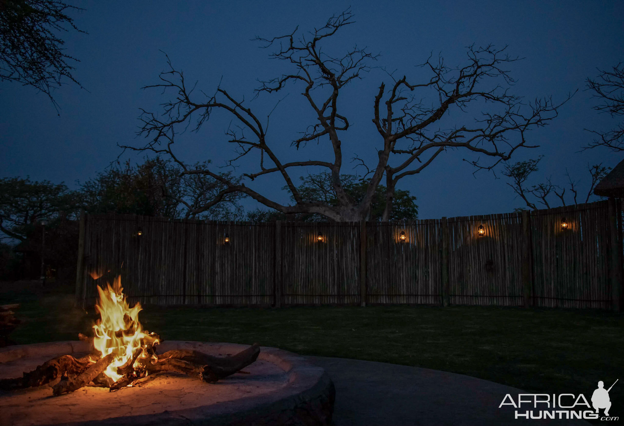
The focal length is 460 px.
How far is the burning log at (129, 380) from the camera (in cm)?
309.2
